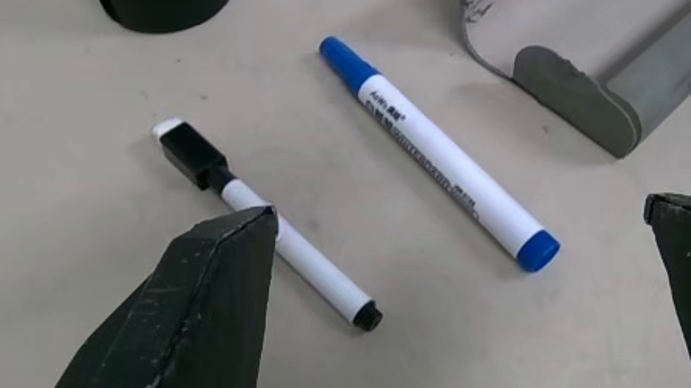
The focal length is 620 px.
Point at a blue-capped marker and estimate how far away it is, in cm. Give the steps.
Position in the image: (440, 157)
Edges: (422, 165), (448, 138)
Size in the image = sqrt((448 - 422)^2 + (165 - 138)^2) = 37 px
Physical size ≈ 1.3 cm
Depth = focal length * physical size / size in the image = 620 * 1.3 / 37 = 21.8 cm
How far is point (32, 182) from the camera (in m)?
0.203
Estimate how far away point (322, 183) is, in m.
0.207
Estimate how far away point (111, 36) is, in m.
0.243
